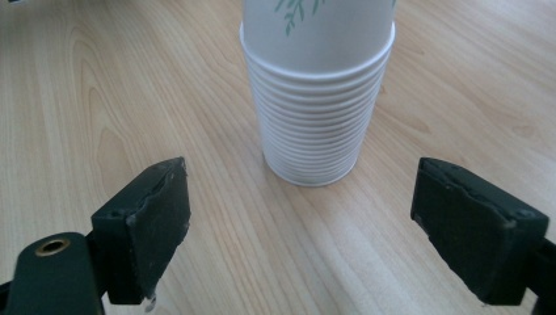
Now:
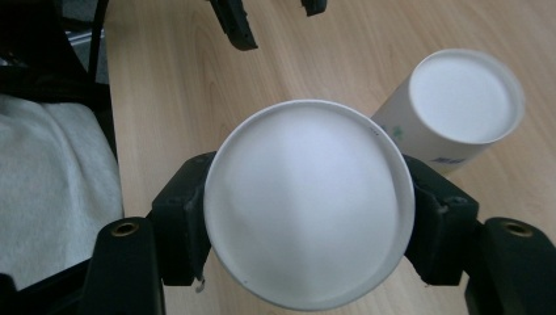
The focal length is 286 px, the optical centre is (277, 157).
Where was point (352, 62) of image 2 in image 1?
hidden
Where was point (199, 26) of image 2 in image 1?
[79, 39]
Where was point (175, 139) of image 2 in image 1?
[35, 161]
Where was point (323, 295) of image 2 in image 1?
moved
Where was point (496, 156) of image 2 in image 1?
[453, 87]
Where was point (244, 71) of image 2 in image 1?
[133, 68]
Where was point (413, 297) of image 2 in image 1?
[415, 294]
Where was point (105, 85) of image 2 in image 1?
out of view
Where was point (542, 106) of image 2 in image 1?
[479, 32]
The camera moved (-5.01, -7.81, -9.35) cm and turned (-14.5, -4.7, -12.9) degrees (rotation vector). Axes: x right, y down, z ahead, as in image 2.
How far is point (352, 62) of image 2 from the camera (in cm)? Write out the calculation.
Same point in image 1: hidden, so can't triangulate
Depth by eye ≈ 34.8 cm
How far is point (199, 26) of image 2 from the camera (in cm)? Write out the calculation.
Same point in image 1: (79, 39)
Lens distortion: small
Corrected for the turn = (79, 39) rotated by (14.5, 4.7, 12.9) degrees = (124, -95)
Parallax in y = -95 - 26 = -121 px
Pixels from centre = -95 - 157 = -252 px
Depth = (focal length × move down - pixels from centre × move ahead) / parallax = (286 × (-7.81) - (-252) × (-9.35)) / (-121) = (-2233.66 - 2356.2) / (-121) = -4589.86 / (-121) = 37.9 cm
